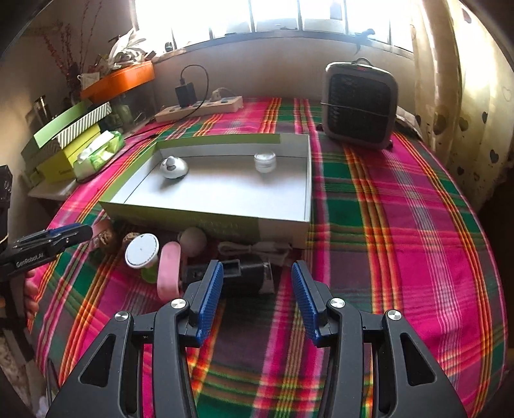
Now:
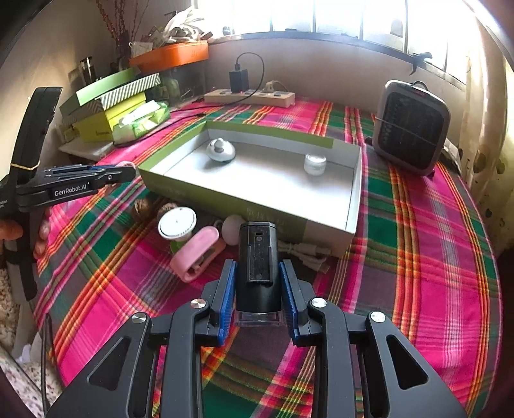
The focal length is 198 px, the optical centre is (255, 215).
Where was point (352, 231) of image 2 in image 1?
[309, 219]
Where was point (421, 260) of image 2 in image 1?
[392, 233]
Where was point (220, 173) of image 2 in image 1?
[176, 190]
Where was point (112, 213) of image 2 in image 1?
[84, 250]
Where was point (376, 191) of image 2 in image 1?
[333, 174]
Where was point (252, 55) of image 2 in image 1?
[195, 67]
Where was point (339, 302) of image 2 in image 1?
hidden
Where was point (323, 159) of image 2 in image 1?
[273, 155]
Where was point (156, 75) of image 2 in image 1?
[107, 104]
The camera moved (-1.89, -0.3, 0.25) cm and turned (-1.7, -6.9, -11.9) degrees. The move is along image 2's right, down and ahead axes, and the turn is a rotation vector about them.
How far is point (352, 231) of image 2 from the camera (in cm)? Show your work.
In image 1: (309, 219)
Lens distortion: too large to triangulate
Depth by eye: about 13.3 cm
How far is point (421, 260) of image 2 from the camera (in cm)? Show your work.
In image 1: (392, 233)
Lens distortion: too large to triangulate
Depth by eye: about 14.4 cm
